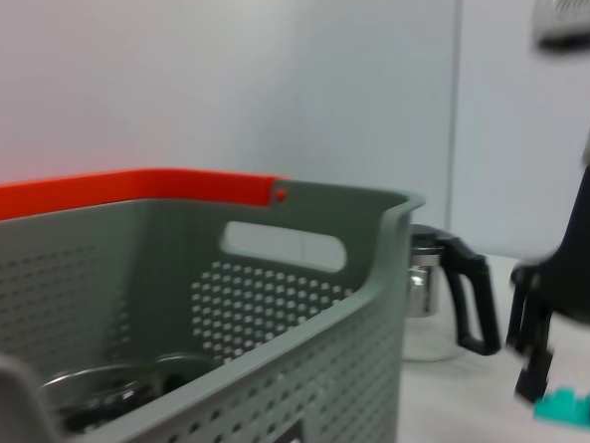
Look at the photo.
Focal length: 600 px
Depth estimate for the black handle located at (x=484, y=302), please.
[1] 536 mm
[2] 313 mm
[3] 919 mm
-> 1
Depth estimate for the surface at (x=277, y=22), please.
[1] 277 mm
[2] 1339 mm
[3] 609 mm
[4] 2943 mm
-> 3
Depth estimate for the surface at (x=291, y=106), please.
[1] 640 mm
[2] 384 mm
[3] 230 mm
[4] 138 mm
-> 1
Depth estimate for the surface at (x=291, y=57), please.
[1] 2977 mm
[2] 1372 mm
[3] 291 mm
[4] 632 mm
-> 4
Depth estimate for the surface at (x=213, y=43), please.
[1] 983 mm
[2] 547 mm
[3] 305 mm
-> 2
